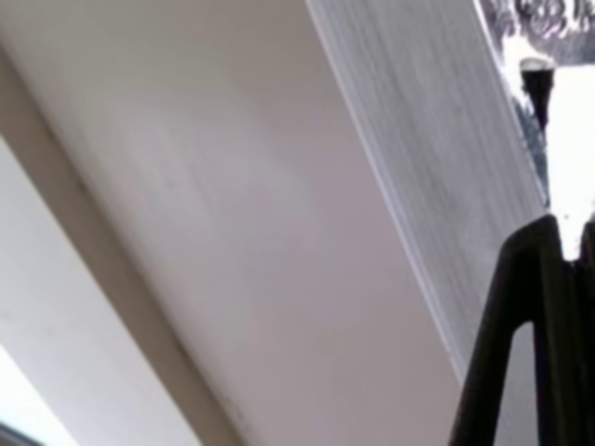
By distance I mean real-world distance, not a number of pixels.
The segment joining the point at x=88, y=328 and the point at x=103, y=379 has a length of 10 centimetres.
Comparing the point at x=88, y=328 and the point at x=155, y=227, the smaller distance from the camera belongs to the point at x=155, y=227.
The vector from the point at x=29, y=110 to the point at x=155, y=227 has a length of 13 centimetres.
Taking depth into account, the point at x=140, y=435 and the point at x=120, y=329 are 22 centimetres apart.
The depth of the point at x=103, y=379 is 100 centimetres.
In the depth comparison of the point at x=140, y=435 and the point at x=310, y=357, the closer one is the point at x=310, y=357.
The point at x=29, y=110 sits 77 centimetres from the camera.
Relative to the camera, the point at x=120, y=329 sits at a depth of 87 centimetres.
